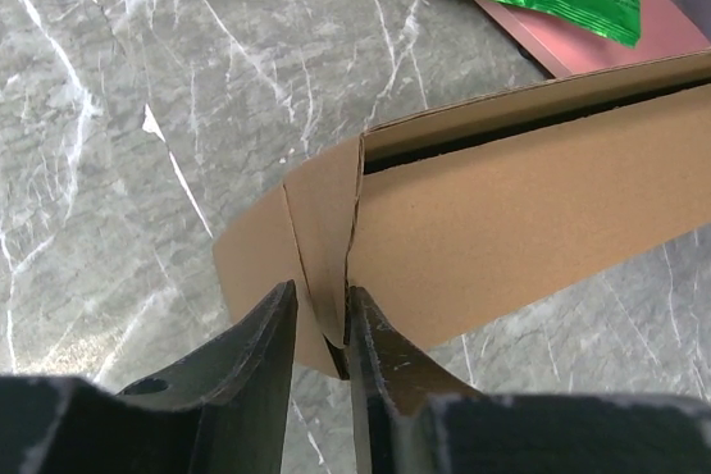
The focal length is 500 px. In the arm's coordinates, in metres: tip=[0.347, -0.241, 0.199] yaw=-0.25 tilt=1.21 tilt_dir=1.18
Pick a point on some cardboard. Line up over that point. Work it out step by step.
Cardboard: at (490, 201)
Spot straight below the gripper: (316, 299)
Error right in the picture ≈ 0.062 m
Error up in the picture ≈ 0.037 m
Picture right, in the arm's axes = (cos(yaw), sin(yaw)) = (cos(-0.25), sin(-0.25)) = (0.969, -0.247)
Picture up, in the arm's axes = (-sin(yaw), cos(yaw)) = (0.247, 0.969)
Move = error right × picture right + error up × picture up = 0.062 × (0.969, -0.247) + 0.037 × (0.247, 0.969) = (0.069, 0.021) m
New position = tip + move = (0.347, -0.241) + (0.069, 0.021) = (0.416, -0.220) m
Length of the move = √(0.069² + 0.021²) = 0.072 m
Lined up already (within 0.02 m)? 0.072 ≥ 0.02, so no
